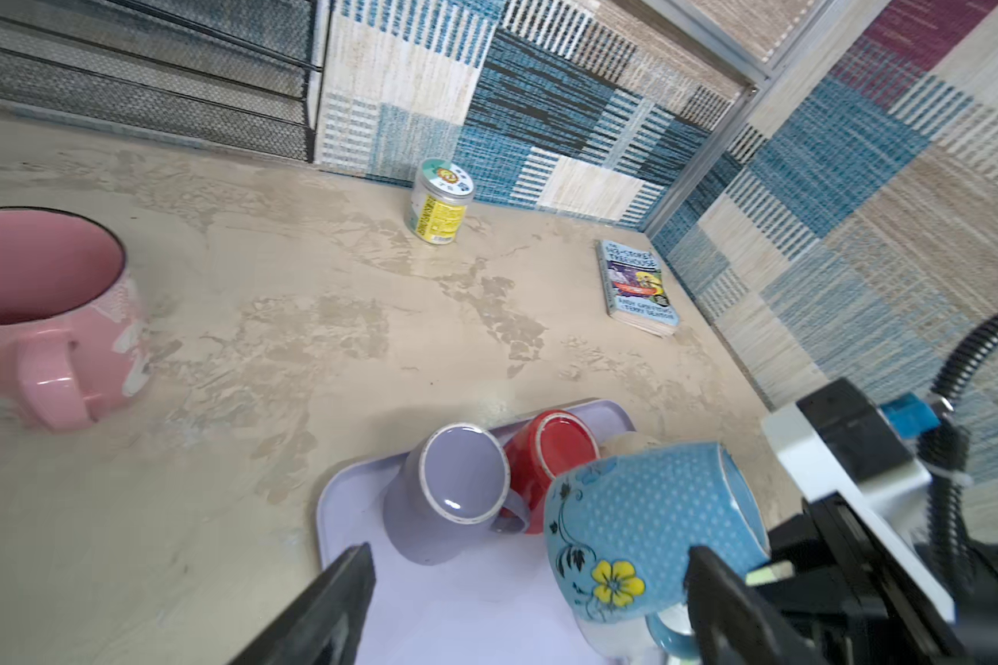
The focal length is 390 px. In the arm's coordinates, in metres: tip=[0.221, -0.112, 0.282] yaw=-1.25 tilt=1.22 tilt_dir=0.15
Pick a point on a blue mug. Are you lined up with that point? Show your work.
Blue mug: pixel (629, 510)
Spot straight below the gripper: (362, 626)
Gap right in the image ≈ 0.098 m
Gap up in the image ≈ 0.034 m
Image right, in the arm's axes = (cos(yaw), sin(yaw)) = (cos(-1.25), sin(-1.25)) = (0.315, -0.949)
Image up, in the arm's axes = (-sin(yaw), cos(yaw)) = (0.949, 0.315)
Move = gap right × image right + gap up × image up = 0.098 × (0.315, -0.949) + 0.034 × (0.949, 0.315) = (0.063, -0.082) m
Target = tip + move = (0.221, -0.112) + (0.063, -0.082) = (0.284, -0.194) m
Distance to move = √(0.063² + (-0.082)²) = 0.103 m
Lined up (within 0.02 m)? 0.103 ≥ 0.02, so no
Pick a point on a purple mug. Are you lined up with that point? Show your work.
Purple mug: pixel (446, 496)
Spot straight below the gripper: (362, 626)
Gap right in the image ≈ 0.029 m
Gap up in the image ≈ 0.066 m
Image right, in the arm's axes = (cos(yaw), sin(yaw)) = (cos(-1.25), sin(-1.25)) = (0.315, -0.949)
Image up, in the arm's axes = (-sin(yaw), cos(yaw)) = (0.949, 0.315)
Move = gap right × image right + gap up × image up = 0.029 × (0.315, -0.949) + 0.066 × (0.949, 0.315) = (0.072, -0.007) m
Target = tip + move = (0.221, -0.112) + (0.072, -0.007) = (0.293, -0.119) m
Distance to move = √(0.072² + (-0.007)²) = 0.072 m
Lined up (within 0.02 m)? 0.072 ≥ 0.02, so no
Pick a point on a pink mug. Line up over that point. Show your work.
Pink mug: pixel (74, 345)
Spot straight below the gripper: (362, 626)
Gap right in the image ≈ -0.209 m
Gap up in the image ≈ 0.116 m
Image right, in the arm's axes = (cos(yaw), sin(yaw)) = (cos(-1.25), sin(-1.25)) = (0.315, -0.949)
Image up, in the arm's axes = (-sin(yaw), cos(yaw)) = (0.949, 0.315)
Move = gap right × image right + gap up × image up = -0.209 × (0.315, -0.949) + 0.116 × (0.949, 0.315) = (0.044, 0.235) m
Target = tip + move = (0.221, -0.112) + (0.044, 0.235) = (0.265, 0.123) m
Distance to move = √(0.044² + 0.235²) = 0.239 m
Lined up before moving (within 0.02 m)? 0.239 ≥ 0.02, so no
